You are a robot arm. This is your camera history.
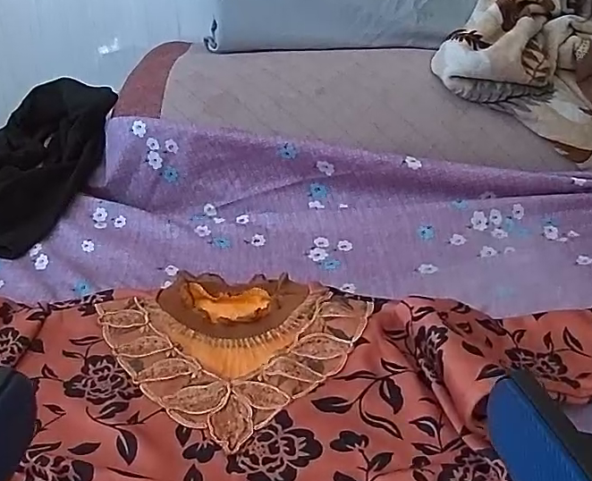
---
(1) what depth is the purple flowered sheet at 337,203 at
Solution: Approx. 72.7 centimeters
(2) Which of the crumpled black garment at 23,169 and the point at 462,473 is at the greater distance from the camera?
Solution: The crumpled black garment at 23,169
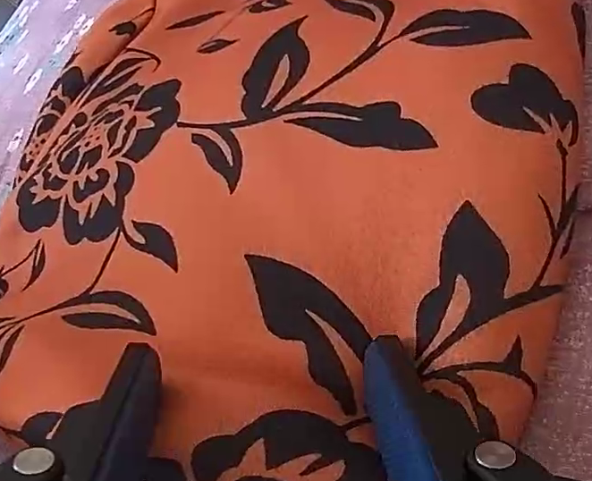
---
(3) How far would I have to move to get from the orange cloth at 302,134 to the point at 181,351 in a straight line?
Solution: Approx. 6.2 centimeters
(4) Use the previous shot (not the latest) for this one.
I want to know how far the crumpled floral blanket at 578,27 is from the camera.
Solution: Approx. 69.6 centimeters
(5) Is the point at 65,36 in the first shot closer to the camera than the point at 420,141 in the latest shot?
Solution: No
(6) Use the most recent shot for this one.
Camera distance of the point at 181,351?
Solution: Approx. 13.2 centimeters
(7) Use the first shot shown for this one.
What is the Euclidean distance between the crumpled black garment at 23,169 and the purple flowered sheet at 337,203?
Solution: Approx. 45.6 centimeters
